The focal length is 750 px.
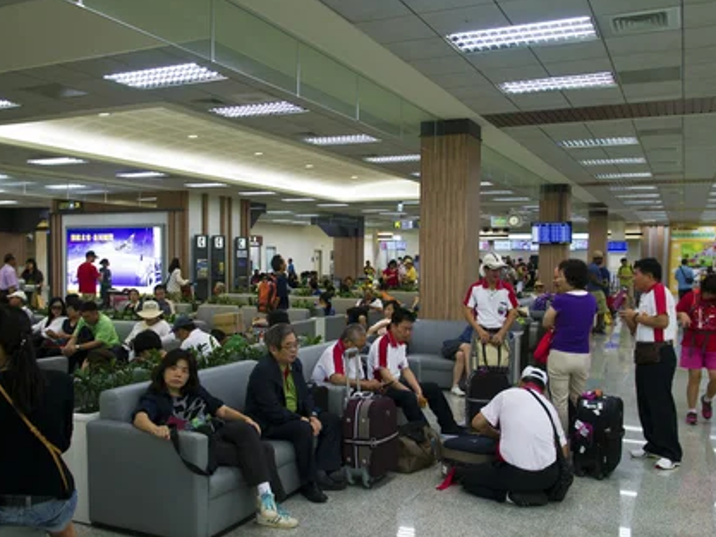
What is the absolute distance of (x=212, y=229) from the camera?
21.6 meters

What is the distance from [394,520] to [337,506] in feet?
1.45

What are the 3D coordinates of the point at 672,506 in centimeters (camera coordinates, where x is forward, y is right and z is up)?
(502, 209, -159)

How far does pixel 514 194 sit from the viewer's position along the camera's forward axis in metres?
20.1

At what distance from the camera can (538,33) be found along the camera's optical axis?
6876mm

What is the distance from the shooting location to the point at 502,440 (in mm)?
4915

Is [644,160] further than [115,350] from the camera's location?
Yes

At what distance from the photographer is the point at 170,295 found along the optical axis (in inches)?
596

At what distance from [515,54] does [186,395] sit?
487 centimetres

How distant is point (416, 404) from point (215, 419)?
6.36 feet

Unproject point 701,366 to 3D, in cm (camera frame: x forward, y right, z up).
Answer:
(739, 333, -96)

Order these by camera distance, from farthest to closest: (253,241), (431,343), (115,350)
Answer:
1. (253,241)
2. (431,343)
3. (115,350)

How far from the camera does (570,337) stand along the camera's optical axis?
6044mm

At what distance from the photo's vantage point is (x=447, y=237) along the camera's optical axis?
10727 millimetres

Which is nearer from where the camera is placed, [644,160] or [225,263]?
[644,160]

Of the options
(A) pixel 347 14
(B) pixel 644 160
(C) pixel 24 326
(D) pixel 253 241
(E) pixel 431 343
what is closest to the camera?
(C) pixel 24 326

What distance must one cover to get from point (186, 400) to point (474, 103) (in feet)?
21.4

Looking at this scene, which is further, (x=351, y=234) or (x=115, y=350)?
(x=351, y=234)

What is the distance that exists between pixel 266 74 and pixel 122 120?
6.74 meters

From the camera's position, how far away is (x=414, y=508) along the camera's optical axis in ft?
16.1

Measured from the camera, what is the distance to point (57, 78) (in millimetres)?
7674

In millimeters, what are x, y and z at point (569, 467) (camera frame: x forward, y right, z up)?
(5058, 1420, -1343)

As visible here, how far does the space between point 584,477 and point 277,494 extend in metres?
2.42
